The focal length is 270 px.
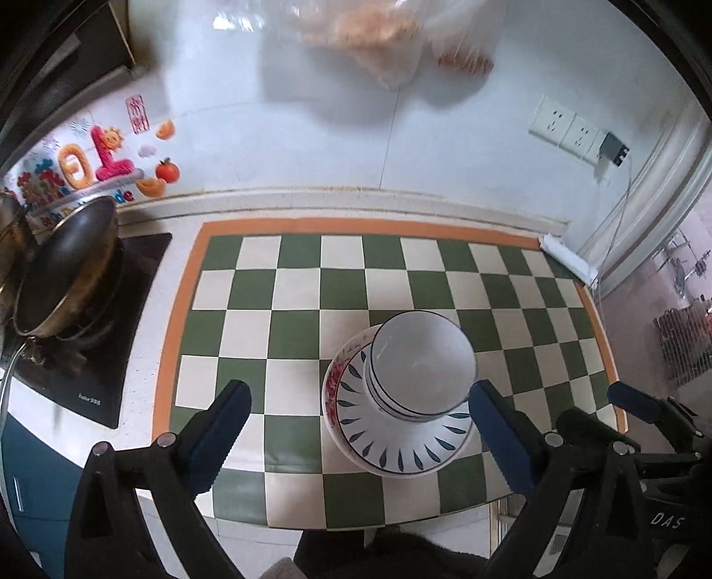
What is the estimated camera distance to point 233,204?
0.505 meters

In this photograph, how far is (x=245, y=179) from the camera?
47.3cm

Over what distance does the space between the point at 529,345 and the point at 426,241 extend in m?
0.282

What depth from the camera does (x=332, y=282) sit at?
0.444 meters

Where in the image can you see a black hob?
(103, 334)

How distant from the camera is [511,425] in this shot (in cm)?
7.5

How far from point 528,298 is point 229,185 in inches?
25.68

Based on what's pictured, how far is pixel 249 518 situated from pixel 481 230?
682 mm

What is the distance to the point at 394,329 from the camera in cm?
27.2

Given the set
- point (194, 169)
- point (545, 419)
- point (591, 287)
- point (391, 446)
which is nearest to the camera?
point (391, 446)

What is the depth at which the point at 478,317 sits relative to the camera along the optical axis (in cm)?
43.7

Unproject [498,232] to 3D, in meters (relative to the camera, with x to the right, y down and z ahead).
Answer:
(0.331, -0.165, 0.569)

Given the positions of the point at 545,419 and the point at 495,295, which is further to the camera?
the point at 495,295

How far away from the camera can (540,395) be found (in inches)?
14.53

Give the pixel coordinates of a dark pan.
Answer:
(66,267)

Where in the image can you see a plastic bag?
(369, 35)

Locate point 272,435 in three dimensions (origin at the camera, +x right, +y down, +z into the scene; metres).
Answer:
(-0.111, 0.172, 0.311)

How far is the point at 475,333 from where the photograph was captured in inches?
16.54

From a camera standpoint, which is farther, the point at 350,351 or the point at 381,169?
the point at 381,169

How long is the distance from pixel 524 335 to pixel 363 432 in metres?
0.336

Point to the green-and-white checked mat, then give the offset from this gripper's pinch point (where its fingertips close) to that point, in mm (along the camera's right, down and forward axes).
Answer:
[289,290], offset (-109, -54, 298)
